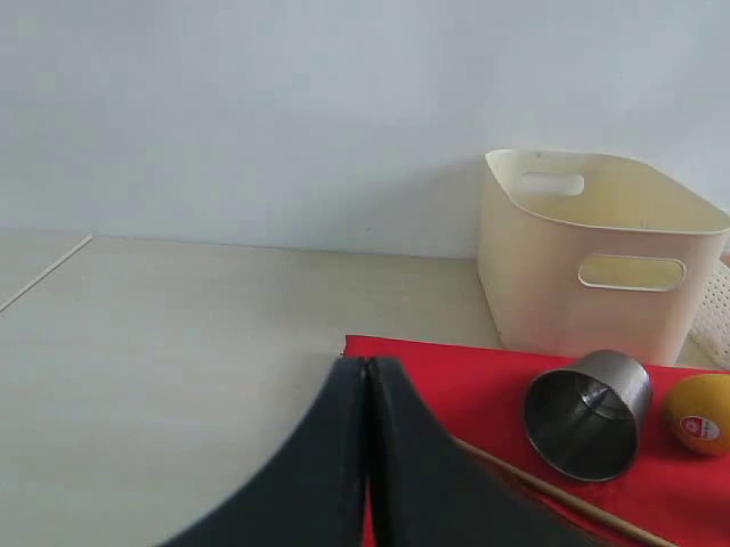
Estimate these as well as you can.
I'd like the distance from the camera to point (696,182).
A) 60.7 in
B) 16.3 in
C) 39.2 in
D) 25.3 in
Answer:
D) 25.3 in
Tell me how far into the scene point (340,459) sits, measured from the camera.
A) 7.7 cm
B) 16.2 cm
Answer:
A) 7.7 cm
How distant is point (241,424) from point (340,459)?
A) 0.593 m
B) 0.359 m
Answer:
B) 0.359 m
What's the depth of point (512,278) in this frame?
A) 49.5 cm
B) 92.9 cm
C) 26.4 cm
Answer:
A) 49.5 cm
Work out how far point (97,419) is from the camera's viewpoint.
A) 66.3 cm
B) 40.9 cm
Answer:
B) 40.9 cm
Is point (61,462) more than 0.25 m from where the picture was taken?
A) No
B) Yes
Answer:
B) Yes
